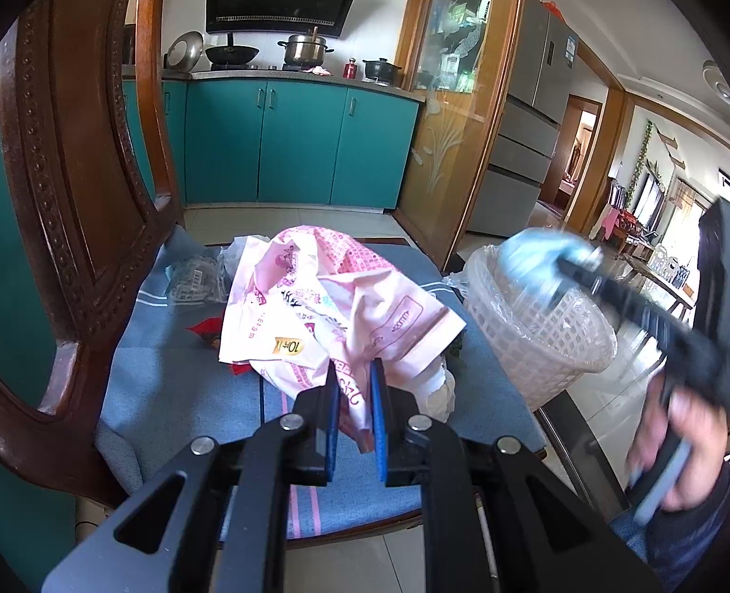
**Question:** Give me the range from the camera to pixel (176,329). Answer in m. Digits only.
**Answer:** 0.266

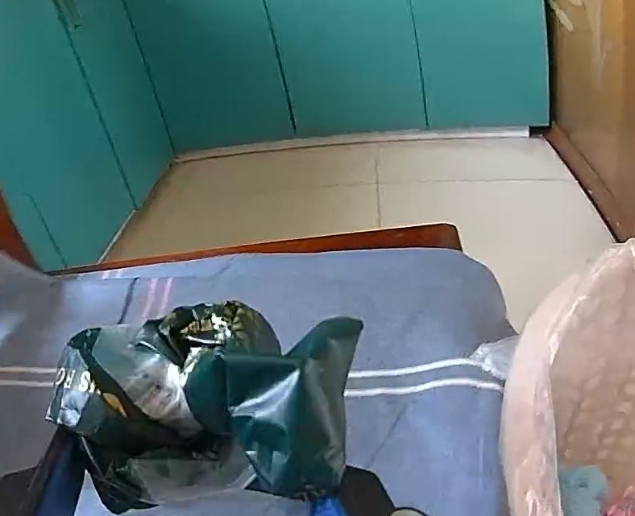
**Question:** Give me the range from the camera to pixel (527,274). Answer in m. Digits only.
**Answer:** 0.990

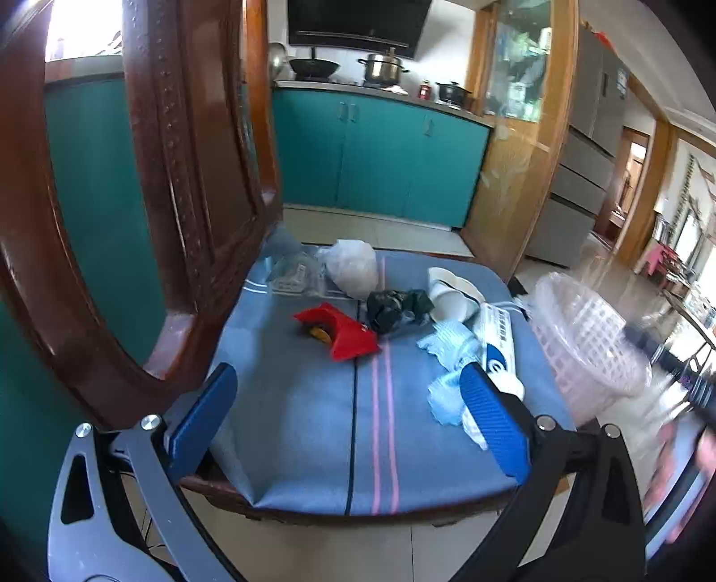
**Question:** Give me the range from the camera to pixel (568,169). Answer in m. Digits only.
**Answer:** 1.191

